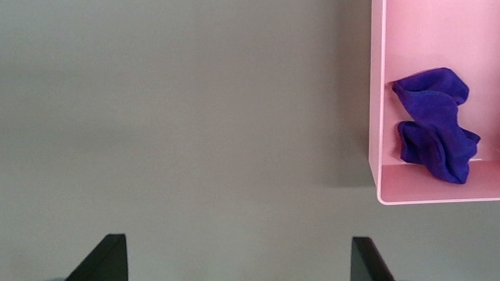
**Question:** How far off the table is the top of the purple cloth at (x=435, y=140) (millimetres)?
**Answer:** about 72 millimetres

